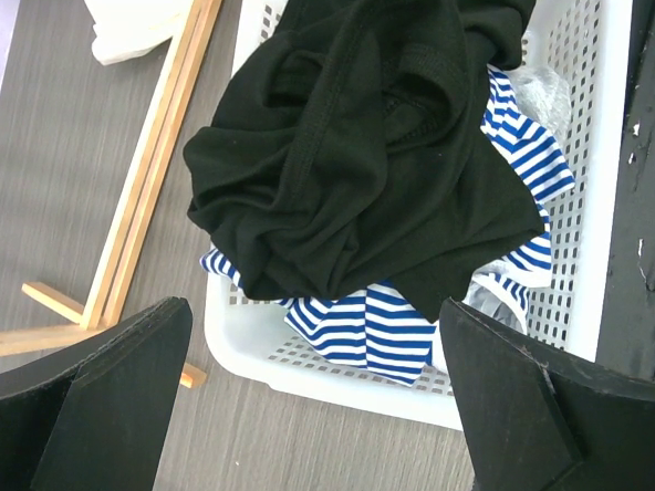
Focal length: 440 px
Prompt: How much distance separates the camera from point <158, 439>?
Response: 11.8 centimetres

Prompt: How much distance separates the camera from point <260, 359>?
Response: 32.2 centimetres

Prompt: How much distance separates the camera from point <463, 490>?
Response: 36.4 centimetres

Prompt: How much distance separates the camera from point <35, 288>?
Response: 52.2 centimetres

